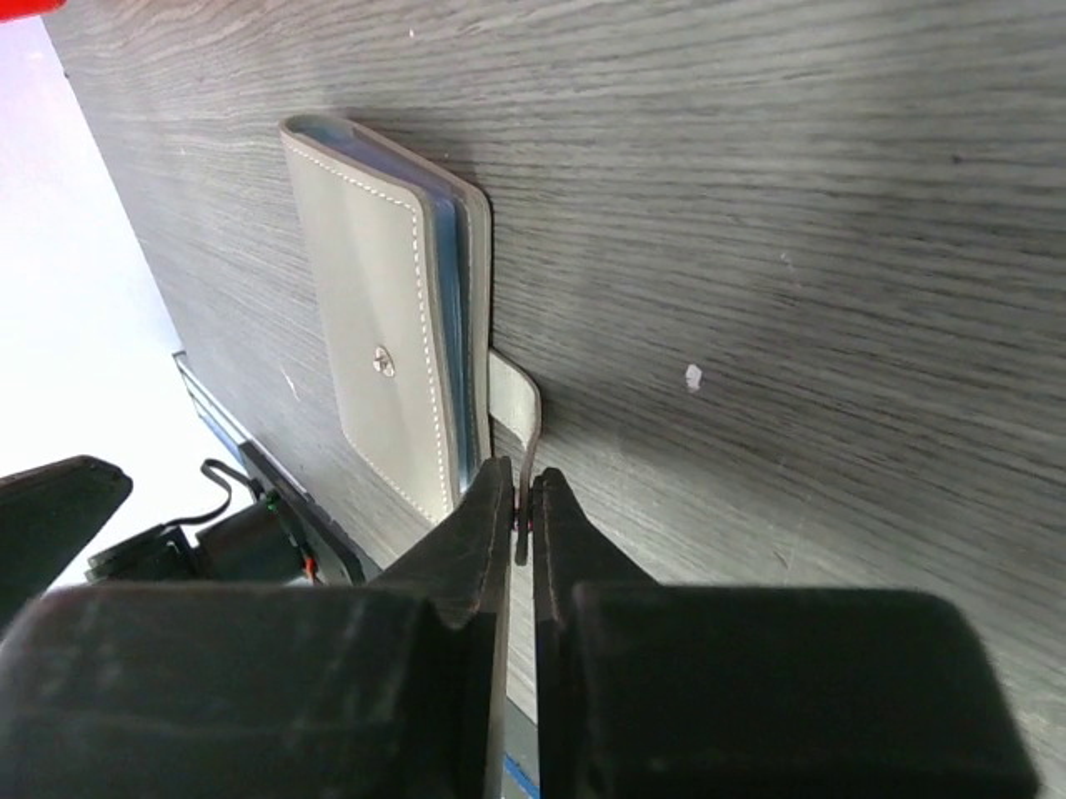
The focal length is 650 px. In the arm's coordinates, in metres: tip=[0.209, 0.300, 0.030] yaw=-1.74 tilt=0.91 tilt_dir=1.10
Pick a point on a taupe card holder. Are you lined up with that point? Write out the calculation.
Taupe card holder: pixel (397, 232)
Where the gripper would land if it went straight down: (575, 449)
Error right in the image ≈ -0.038 m
Error up in the image ≈ 0.048 m
Image right, in the arm's axes = (cos(yaw), sin(yaw)) = (cos(-1.74), sin(-1.74)) = (-0.168, -0.986)
Image up, in the arm's axes = (-sin(yaw), cos(yaw)) = (0.986, -0.168)
Move = error right × image right + error up × image up = -0.038 × (-0.168, -0.986) + 0.048 × (0.986, -0.168) = (0.054, 0.029) m
New position = tip + move = (0.209, 0.300) + (0.054, 0.029) = (0.263, 0.329) m
Distance to move = √(0.054² + 0.029²) = 0.061 m
Lined up (within 0.02 m)? 0.061 ≥ 0.02, so no
